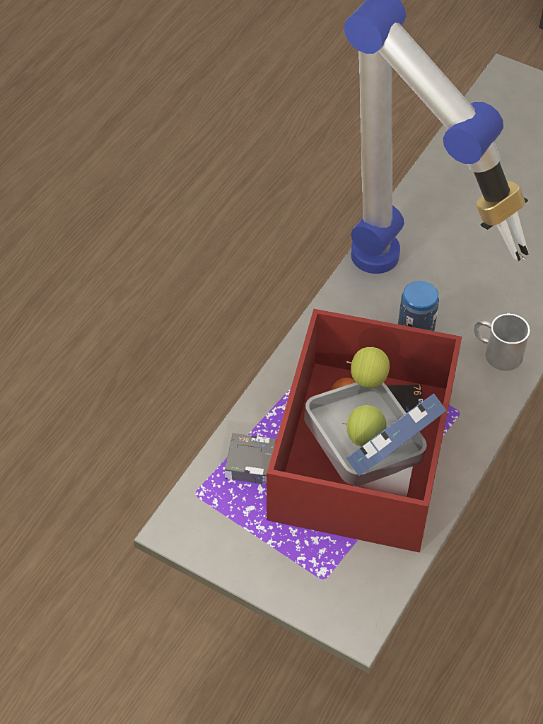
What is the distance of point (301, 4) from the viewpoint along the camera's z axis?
455.1 centimetres

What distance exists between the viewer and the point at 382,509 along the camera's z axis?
2535 mm

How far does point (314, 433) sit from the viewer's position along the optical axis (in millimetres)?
2666

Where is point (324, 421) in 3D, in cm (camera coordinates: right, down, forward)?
(10.3, 11.5, 269.8)

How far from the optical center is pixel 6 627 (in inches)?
126.02

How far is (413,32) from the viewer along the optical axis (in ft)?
14.660

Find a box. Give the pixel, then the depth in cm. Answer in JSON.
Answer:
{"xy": [396, 435], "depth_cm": 251.3}

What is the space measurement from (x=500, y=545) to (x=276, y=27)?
1.985 metres

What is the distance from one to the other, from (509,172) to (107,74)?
1.610m

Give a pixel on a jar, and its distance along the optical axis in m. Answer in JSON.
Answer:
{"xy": [419, 305], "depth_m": 2.828}

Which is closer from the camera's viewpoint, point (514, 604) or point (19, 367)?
point (514, 604)

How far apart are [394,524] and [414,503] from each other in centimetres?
9.2

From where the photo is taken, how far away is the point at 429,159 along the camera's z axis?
3258 millimetres

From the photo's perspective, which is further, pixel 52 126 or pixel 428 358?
pixel 52 126

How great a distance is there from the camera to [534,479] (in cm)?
345.0

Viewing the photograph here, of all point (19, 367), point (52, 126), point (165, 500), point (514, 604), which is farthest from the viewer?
point (52, 126)

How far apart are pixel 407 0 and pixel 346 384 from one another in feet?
7.211

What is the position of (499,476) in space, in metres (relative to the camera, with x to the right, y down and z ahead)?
(0.570, 0.286, 3.455)

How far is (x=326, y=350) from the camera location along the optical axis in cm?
284.6
